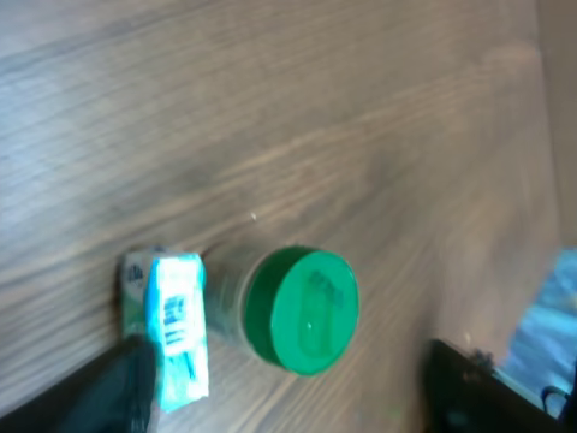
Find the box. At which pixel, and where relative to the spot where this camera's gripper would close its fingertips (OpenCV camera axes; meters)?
(176, 321), offset (-0.052, 0.016, 0.090)

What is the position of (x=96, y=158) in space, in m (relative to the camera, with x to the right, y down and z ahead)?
(-0.102, -0.031, 0.207)

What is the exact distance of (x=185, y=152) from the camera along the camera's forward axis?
241 millimetres

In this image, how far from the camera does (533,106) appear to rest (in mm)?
653

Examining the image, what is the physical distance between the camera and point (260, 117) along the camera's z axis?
0.913ft

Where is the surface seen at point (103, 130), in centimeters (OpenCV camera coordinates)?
(-10.0, -4.6, 20.9)

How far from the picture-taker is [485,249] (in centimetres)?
54.1

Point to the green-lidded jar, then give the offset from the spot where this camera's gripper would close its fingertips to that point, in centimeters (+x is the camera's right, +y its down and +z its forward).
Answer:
(301, 309), offset (0.8, 1.2, 9.9)

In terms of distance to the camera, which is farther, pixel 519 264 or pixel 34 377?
pixel 519 264

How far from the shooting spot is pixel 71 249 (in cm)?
20.0

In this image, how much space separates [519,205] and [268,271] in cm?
57.0

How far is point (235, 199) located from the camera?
266 millimetres

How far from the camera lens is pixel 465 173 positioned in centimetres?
49.6

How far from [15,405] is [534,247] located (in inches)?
29.36

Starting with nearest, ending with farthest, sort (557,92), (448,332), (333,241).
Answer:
(333,241) → (448,332) → (557,92)

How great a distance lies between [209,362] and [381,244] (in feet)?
0.66

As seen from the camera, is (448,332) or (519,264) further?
(519,264)

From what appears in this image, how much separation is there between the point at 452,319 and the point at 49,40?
0.48m

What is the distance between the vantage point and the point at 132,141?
219 mm
